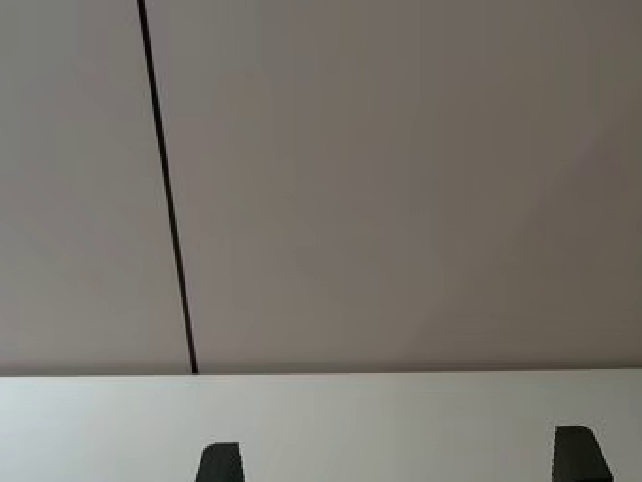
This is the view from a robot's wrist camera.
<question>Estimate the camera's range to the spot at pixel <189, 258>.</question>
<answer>That's 21.9 inches.</answer>
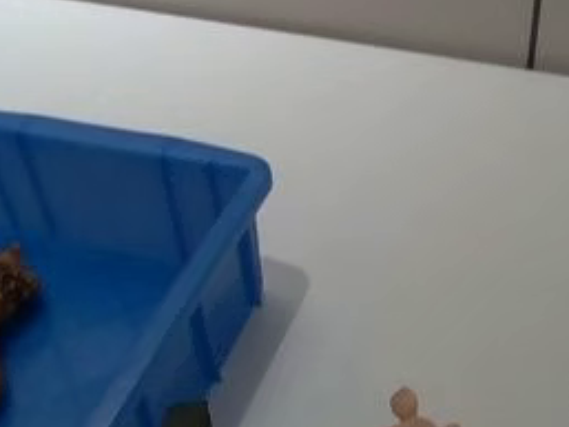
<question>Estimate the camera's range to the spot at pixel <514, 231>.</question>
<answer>That's 17.7 inches.</answer>
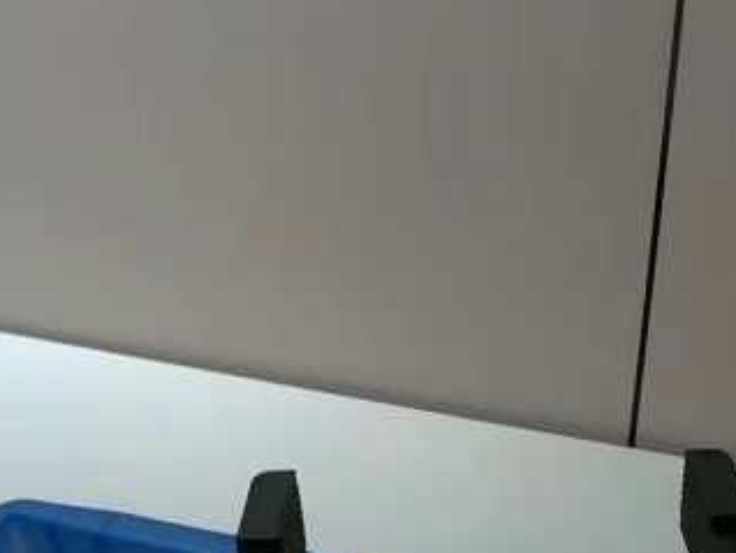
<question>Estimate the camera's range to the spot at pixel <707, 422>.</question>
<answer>That's 21.7 inches.</answer>
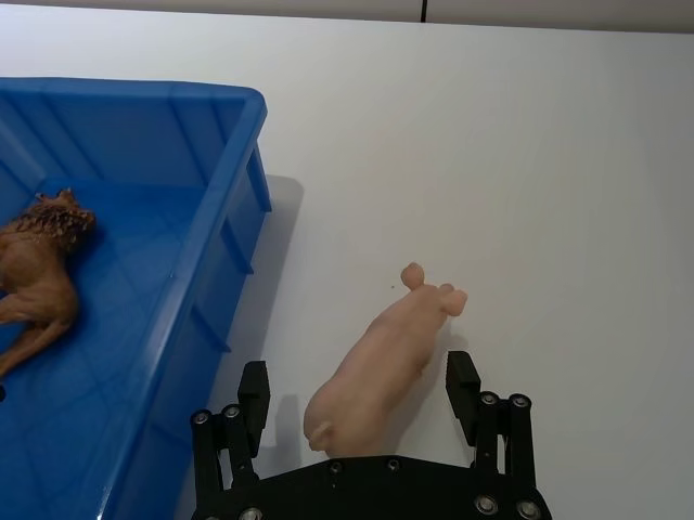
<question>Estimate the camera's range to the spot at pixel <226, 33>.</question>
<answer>That's 15.8 inches.</answer>
